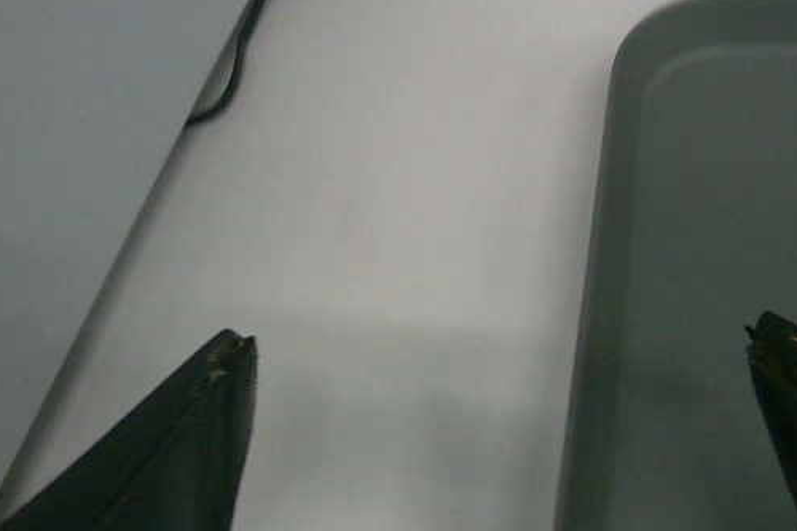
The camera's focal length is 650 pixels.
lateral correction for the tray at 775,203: right
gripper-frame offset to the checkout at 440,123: left 0.6 cm / down 2.0 cm / forward 13.0 cm
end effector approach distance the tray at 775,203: 7.1 cm
